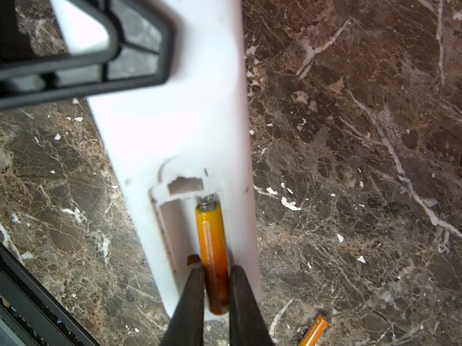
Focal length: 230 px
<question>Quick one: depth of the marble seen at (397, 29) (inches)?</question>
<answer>Somewhere near 8.8 in.</answer>
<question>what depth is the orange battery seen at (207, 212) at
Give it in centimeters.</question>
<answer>The orange battery seen at (207, 212) sits about 8.3 cm away.</answer>
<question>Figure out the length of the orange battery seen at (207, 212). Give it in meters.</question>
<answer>Estimated 0.047 m.</answer>
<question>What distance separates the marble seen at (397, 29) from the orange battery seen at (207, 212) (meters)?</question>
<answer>Straight line: 0.262 m.</answer>
